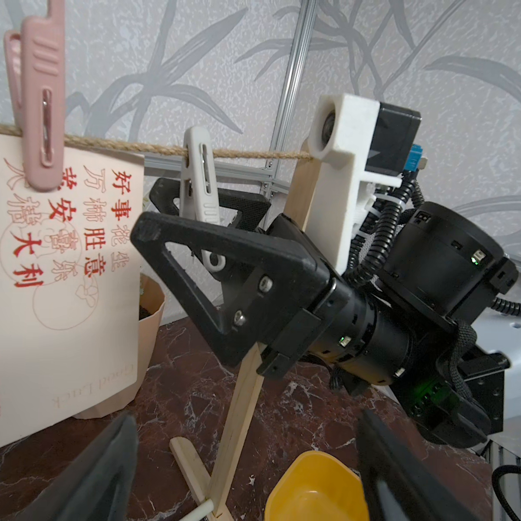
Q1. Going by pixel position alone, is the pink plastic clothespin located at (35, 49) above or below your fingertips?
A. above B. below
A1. A

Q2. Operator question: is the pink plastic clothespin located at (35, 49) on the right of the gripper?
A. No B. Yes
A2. A

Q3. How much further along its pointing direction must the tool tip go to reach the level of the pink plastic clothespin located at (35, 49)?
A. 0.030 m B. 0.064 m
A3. B

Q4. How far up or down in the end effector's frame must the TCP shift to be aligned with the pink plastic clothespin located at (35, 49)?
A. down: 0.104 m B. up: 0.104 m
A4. B

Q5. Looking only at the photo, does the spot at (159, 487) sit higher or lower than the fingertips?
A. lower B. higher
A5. A

